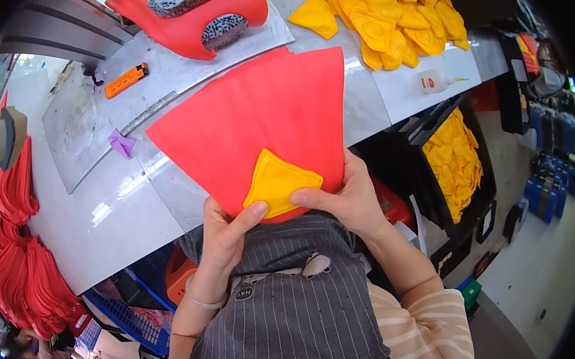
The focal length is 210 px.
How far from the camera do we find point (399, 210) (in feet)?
2.32

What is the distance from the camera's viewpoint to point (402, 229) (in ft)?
1.95

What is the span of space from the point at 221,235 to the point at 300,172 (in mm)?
106

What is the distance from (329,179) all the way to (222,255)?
145 mm

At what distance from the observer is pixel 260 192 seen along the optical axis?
0.21 metres

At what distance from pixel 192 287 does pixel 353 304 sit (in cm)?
21.8

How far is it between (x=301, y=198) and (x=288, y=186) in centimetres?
1.8

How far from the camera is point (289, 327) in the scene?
177 millimetres

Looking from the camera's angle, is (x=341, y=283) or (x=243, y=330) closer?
(x=243, y=330)

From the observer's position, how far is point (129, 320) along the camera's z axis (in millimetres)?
832

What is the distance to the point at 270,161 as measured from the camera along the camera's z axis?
19.5 centimetres

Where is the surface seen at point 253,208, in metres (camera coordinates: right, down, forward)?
(-0.034, 0.030, 0.206)

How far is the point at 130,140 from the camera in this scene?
25.4 centimetres

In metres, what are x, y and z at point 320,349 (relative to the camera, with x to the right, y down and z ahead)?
(0.035, 0.164, 0.149)

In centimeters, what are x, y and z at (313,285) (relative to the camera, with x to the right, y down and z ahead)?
(3.2, 12.5, 22.1)

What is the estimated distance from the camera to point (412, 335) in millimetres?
142

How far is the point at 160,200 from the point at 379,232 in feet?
1.08

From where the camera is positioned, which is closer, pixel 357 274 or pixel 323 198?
pixel 323 198

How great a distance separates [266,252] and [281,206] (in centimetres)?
14.5

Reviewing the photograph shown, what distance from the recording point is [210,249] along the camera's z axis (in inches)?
8.77
